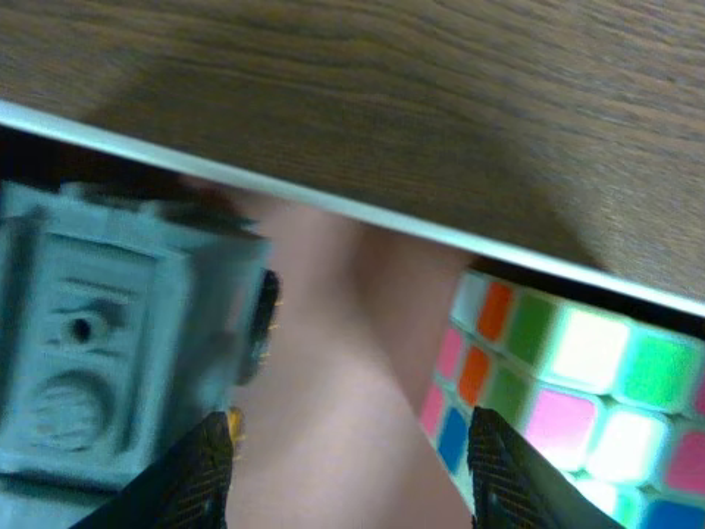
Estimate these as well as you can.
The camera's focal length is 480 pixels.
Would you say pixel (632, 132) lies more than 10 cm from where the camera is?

Yes

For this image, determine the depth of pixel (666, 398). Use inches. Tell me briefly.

The camera is separated from pixel (666, 398) by 4.3 in.

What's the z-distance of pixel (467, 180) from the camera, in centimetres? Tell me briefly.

Seen from the camera, pixel (467, 180) lies at a depth of 15.8 cm.

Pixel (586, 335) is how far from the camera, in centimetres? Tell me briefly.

Along the camera's viewing axis, pixel (586, 335) is 10.4 cm out.

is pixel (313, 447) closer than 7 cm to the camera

No

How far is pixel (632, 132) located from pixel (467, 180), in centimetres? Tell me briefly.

Between pixel (632, 132) and pixel (467, 180), the distance is 6.1 cm.

